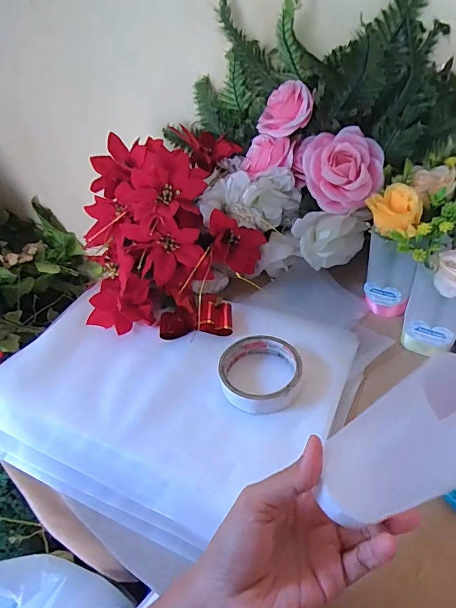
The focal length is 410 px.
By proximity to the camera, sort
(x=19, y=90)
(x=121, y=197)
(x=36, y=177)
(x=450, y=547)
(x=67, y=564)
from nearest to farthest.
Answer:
(x=450, y=547), (x=121, y=197), (x=67, y=564), (x=19, y=90), (x=36, y=177)

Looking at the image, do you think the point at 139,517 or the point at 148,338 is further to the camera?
the point at 148,338

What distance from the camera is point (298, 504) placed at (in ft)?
0.920

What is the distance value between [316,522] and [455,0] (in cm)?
53.4

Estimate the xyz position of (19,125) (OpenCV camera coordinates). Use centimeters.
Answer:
(-53.0, -45.5, 105.2)

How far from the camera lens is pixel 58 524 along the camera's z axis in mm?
569

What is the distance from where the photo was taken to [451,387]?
7.90 inches

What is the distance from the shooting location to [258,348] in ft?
1.565

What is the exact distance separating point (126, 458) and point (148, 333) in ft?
0.566

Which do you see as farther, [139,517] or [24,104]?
[24,104]

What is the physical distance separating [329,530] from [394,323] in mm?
296

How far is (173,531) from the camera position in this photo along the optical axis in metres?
0.344

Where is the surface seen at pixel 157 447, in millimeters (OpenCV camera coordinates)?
(-67, 137, 394)

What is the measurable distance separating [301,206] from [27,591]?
717mm

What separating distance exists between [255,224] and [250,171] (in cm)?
7.3

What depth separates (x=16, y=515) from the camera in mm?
772

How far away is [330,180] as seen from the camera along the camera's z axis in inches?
19.27

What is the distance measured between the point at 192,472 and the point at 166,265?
9.80 inches

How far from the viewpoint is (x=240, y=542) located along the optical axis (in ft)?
0.801

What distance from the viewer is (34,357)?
1.628 feet

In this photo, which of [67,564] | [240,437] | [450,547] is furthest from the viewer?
[67,564]

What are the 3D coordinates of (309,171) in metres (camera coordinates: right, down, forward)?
(0.099, -0.159, 0.498)

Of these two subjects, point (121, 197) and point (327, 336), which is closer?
point (327, 336)
